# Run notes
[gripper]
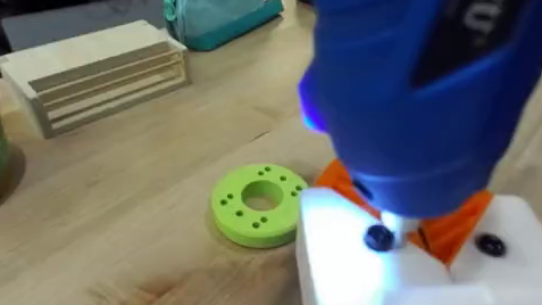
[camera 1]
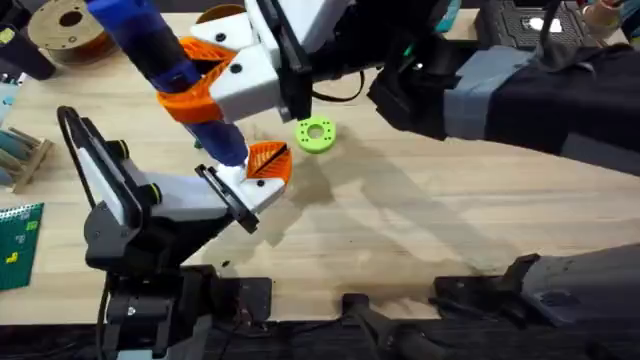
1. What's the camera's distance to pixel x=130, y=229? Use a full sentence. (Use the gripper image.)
Pixel x=130, y=229 has a depth from the camera of 0.36 m.
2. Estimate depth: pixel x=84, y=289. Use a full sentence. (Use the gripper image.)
Pixel x=84, y=289 has a depth from the camera of 0.32 m.
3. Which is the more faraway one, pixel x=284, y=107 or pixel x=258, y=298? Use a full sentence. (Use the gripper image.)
Of pixel x=284, y=107 and pixel x=258, y=298, the more remote from the camera is pixel x=284, y=107.
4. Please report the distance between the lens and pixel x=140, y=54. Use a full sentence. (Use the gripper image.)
The distance from the camera to pixel x=140, y=54 is 0.51 m.
